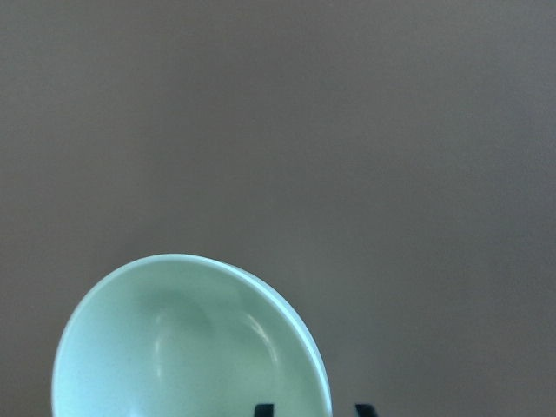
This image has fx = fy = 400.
Tell me how far it is between the surface at 34,314 and the surface at 467,24.
[A] 16.1 centimeters
[B] 4.1 centimeters
[C] 8.1 centimeters
[D] 31.8 centimeters
Answer: D
What depth does the camera see the surface at 322,150 at?
[A] 31.2 centimeters
[B] 22.0 centimeters
Answer: B
Find the depth of the surface at 467,24.
[A] 36.7 centimeters
[B] 67.0 centimeters
[C] 11.0 centimeters
[D] 20.1 centimeters
Answer: D
What is the distance between the surface at 3,225 and the surface at 322,150, measured point to point?
[A] 41.0 centimeters
[B] 23.5 centimeters
Answer: B
